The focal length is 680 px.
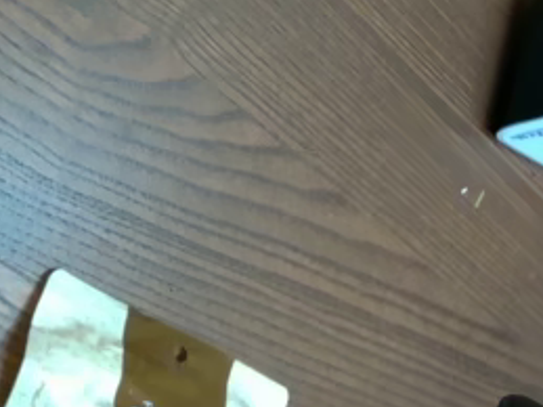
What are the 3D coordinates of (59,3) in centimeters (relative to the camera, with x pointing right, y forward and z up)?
(-8.9, 27.5, 8.5)

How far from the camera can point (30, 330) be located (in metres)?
0.26

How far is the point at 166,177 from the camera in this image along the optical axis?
0.31 metres

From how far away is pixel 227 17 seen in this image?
333mm

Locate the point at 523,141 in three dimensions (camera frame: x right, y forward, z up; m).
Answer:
(0.152, 0.468, 0.039)

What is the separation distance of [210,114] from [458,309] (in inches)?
8.68

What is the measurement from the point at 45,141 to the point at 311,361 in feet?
0.62

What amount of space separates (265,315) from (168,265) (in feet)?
0.21

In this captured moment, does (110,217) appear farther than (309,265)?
No

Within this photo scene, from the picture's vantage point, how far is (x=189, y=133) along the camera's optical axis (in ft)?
1.05

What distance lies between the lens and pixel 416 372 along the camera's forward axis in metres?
0.43

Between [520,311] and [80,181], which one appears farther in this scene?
[520,311]

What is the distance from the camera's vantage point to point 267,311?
35.6 cm

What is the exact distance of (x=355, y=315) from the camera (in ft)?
1.31

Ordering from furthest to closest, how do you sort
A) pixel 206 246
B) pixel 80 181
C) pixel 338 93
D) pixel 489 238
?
1. pixel 489 238
2. pixel 338 93
3. pixel 206 246
4. pixel 80 181

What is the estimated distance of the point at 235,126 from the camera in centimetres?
33.9

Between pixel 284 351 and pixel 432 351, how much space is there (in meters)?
0.12

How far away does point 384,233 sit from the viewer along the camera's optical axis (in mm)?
412

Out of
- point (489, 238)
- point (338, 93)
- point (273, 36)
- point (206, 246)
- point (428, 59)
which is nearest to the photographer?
point (206, 246)

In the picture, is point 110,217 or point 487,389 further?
point 487,389

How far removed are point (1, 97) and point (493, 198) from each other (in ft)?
1.09

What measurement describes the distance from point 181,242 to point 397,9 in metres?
0.20

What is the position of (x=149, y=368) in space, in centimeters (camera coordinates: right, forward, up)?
(-5.4, 29.6, -7.2)
